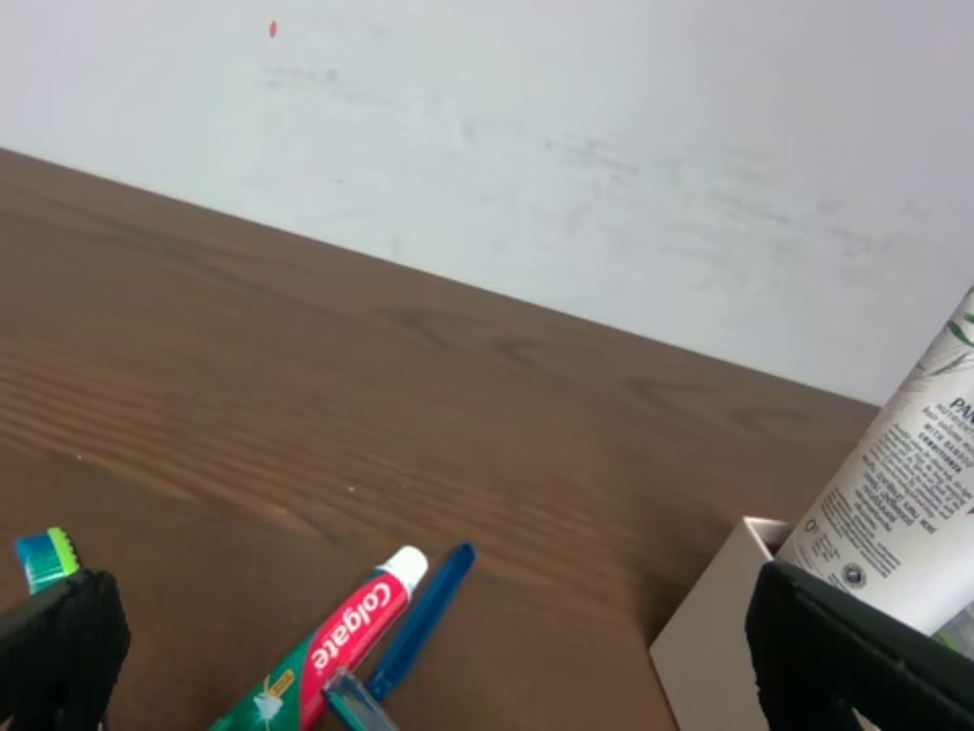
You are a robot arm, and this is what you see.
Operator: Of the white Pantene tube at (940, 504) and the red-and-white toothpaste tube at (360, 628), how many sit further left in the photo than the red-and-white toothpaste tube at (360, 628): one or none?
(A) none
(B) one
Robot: (A) none
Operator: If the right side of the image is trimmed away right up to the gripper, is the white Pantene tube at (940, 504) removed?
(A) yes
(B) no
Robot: (A) yes
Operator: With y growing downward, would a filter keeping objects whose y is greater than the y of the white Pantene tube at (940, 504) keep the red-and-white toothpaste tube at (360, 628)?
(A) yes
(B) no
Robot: (A) yes
